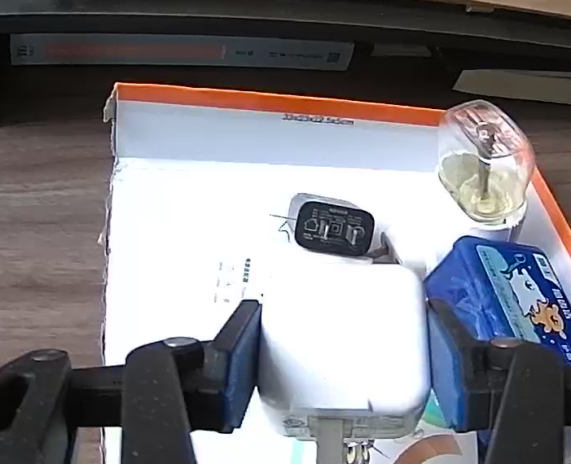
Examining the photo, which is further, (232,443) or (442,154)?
(442,154)

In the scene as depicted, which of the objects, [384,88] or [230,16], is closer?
[230,16]

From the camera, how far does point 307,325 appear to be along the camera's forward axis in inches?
5.31

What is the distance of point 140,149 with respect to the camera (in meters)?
0.32

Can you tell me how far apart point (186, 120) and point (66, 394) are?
0.23m

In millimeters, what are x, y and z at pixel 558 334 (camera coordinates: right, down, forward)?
(110, 44, 229)

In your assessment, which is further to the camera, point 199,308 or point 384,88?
point 384,88

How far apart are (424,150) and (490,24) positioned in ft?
0.33

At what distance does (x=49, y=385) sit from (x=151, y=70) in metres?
0.32

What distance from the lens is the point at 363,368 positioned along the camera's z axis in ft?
0.42

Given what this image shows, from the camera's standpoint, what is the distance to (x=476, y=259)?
0.784ft

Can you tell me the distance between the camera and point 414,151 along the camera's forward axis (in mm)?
344

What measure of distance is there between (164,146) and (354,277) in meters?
0.20

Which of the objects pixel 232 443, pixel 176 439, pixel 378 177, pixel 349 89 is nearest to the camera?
pixel 176 439

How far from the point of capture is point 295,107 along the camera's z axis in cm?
31.1

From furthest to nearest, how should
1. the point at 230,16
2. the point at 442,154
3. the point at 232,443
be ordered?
the point at 230,16
the point at 442,154
the point at 232,443

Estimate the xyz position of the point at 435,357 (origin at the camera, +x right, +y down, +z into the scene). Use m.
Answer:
(0.032, 0.027, 0.126)

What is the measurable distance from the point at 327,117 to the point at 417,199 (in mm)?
72

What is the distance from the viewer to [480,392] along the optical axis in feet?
0.33

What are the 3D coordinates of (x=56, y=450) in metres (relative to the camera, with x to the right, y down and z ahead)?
(-0.033, 0.032, 0.080)

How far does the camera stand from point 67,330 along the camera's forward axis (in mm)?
253

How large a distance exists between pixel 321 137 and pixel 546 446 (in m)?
0.27

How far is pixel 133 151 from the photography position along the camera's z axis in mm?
317
